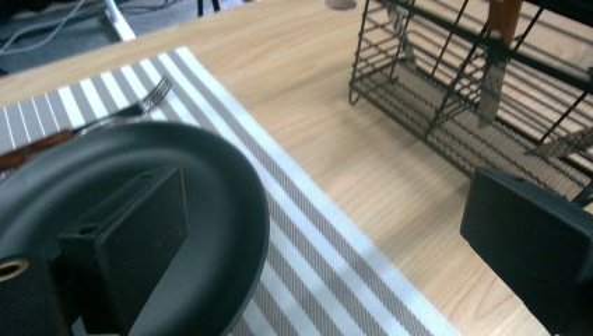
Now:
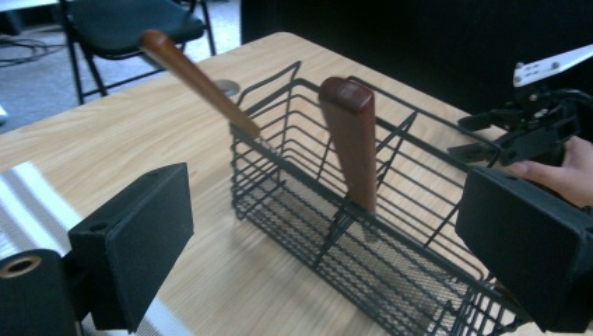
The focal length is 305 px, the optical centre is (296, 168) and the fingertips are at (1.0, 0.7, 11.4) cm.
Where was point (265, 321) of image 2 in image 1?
[371, 179]
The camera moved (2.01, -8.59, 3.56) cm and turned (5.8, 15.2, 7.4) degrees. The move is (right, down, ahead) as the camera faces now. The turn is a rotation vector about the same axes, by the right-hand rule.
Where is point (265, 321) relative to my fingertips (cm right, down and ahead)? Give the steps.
In image 1: (371, 179)
Lens distortion: small
Without the rotation = (371, 179) rotated by (-5.8, -15.2, -7.4) degrees = (292, 205)
Shift in y = 205 - 321 = -116 px
Pixels from centre = 205 - 168 = 37 px
Depth = (focal length · move down - pixels from centre · move ahead) / shift = (305 · (-8.59) - 37 · 3.56) / (-116) = (-2619.95 - 131.72) / (-116) = -2751.67 / (-116) = 23.7 cm
Right of the camera = (x - centre x) · depth / focal length = (265 - 296) · 23.7 / 305 = -2.4 cm
Down from the camera = (y - centre y) · depth / focal length = (321 - 168) · 23.7 / 305 = 11.9 cm
Offset = (right, down, depth) - fingertips = (-2.4, 11.9, 23.7) - (1.0, 0.7, 11.4) = (-3.4, 11.2, 12.3) cm
Would the fingertips close on that exact spot? no
